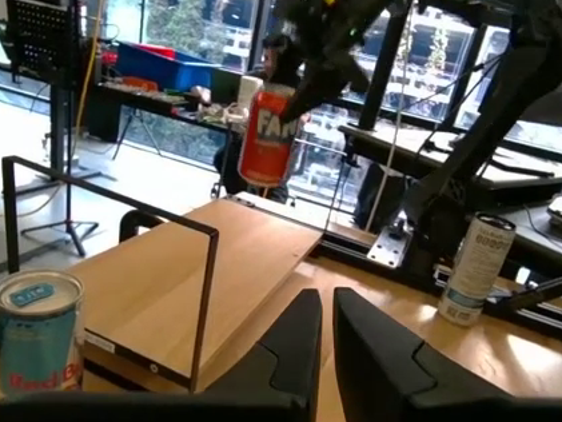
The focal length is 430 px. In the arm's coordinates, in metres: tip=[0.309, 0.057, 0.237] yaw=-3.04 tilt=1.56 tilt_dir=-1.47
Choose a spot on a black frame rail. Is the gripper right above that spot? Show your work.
Black frame rail: pixel (10, 160)
Where the gripper would land: below the image
Error right in the image ~ -0.227 m
Error up in the image ~ 0.251 m
Image right, in the arm's axes = (cos(yaw), sin(yaw)) = (cos(-3.04), sin(-3.04)) = (-0.995, -0.101)
Image up, in the arm's axes = (-sin(yaw), cos(yaw)) = (0.101, -0.995)
Move = error right * image right + error up * image up = -0.227 * (-0.995, -0.101) + 0.251 * (0.101, -0.995) = (0.251, -0.227) m
New position = tip + move = (0.309, 0.057) + (0.251, -0.227) = (0.560, -0.170) m
Length of the move = sqrt(0.251**2 + (-0.227)**2) = 0.338 m
Lined up (within 0.02 m)? 0.338 >= 0.02, so no
